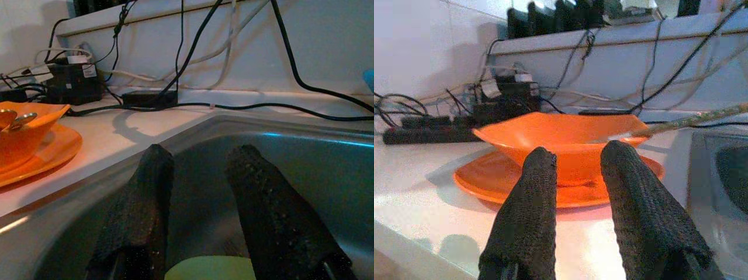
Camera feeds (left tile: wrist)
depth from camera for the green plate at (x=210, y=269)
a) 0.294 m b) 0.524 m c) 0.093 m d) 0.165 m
a) 0.294 m
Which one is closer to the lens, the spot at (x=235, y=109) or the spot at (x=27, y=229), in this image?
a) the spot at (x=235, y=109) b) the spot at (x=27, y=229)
b) the spot at (x=27, y=229)
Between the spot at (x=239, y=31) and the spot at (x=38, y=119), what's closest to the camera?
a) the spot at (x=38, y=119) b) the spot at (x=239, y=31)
a) the spot at (x=38, y=119)
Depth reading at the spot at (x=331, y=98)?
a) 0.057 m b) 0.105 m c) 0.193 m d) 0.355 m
d) 0.355 m
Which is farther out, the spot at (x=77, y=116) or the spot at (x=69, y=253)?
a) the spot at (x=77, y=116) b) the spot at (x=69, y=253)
a) the spot at (x=77, y=116)
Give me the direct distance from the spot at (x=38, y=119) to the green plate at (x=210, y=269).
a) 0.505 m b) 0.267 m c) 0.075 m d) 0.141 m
b) 0.267 m
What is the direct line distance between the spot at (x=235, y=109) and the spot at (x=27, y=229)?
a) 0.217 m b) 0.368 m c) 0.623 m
b) 0.368 m
